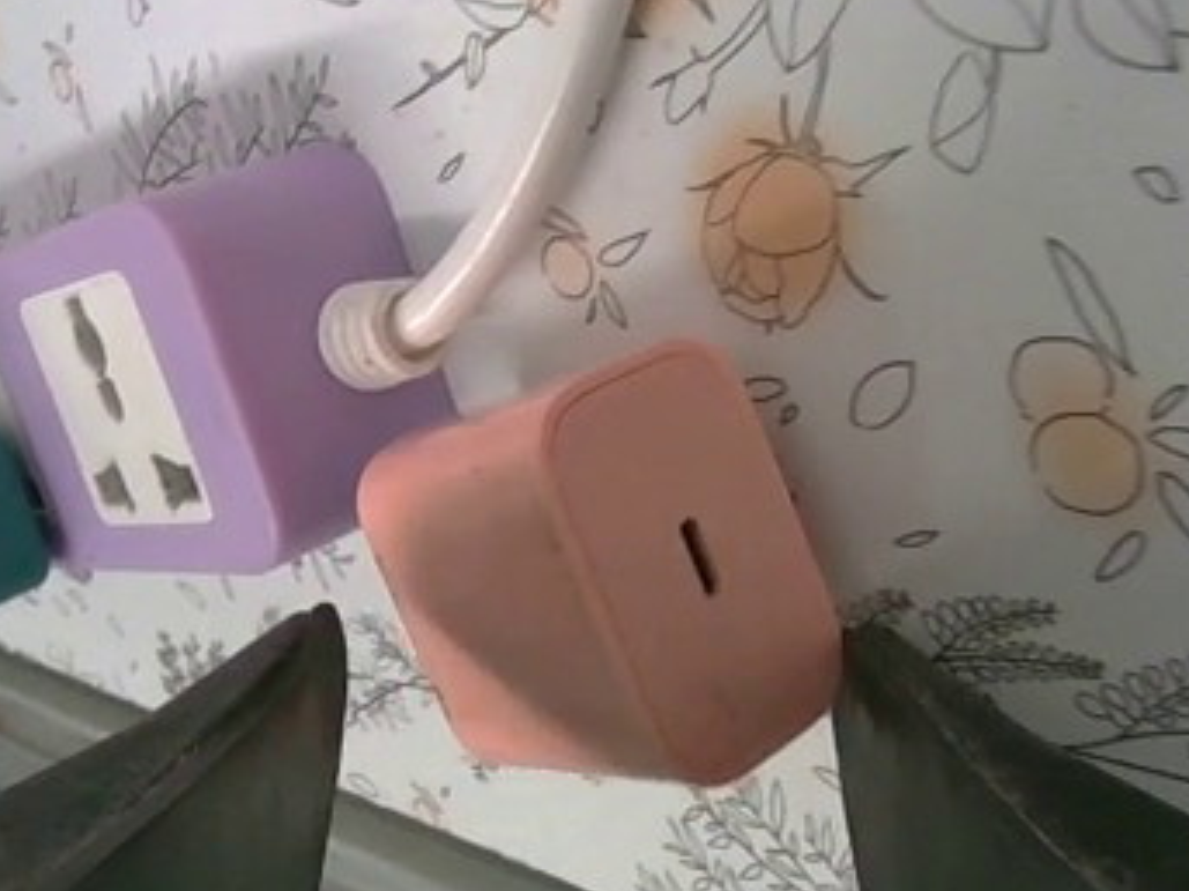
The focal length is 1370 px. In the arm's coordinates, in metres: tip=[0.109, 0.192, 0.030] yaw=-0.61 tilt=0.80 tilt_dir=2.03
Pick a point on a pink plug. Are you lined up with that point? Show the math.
Pink plug: at (597, 559)
Where the gripper would land if lowered straight down: (587, 651)
Gap right in the picture: about 0.011 m
Gap up in the picture: about 0.021 m
Picture right, in the arm's axes = (cos(yaw), sin(yaw)) = (cos(-0.61), sin(-0.61)) = (0.820, -0.573)
Picture up, in the arm's axes = (-sin(yaw), cos(yaw)) = (0.573, 0.820)
Move = gap right * picture right + gap up * picture up = 0.011 * (0.820, -0.573) + 0.021 * (0.573, 0.820) = (0.021, 0.011) m
Target = tip + move = (0.109, 0.192) + (0.021, 0.011) = (0.130, 0.203) m
Length of the move = sqrt(0.021^2 + 0.011^2) = 0.024 m
Lined up (within 0.02 m)? 0.024 >= 0.02, so no
